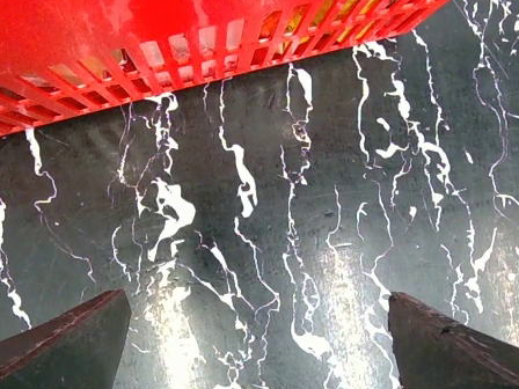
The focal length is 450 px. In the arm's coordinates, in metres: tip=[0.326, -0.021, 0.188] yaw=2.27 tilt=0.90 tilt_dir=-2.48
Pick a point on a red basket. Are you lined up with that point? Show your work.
Red basket: pixel (8, 45)
Where the gripper would land, going straight down: (243, 275)
Gap right in the image ~ -0.100 m
Gap up in the image ~ 0.099 m
Image right, in the arm's axes = (cos(yaw), sin(yaw)) = (cos(2.27), sin(2.27)) = (-0.644, 0.765)
Image up, in the arm's axes = (-sin(yaw), cos(yaw)) = (-0.765, -0.644)
Move = gap right * image right + gap up * image up = -0.100 * (-0.644, 0.765) + 0.099 * (-0.765, -0.644) = (-0.011, -0.140) m
Goal = tip + move = (0.326, -0.021) + (-0.011, -0.140) = (0.315, -0.161) m
Distance to move = sqrt((-0.011)**2 + (-0.140)**2) = 0.140 m
Lined up (within 0.02 m)? 0.140 >= 0.02, so no
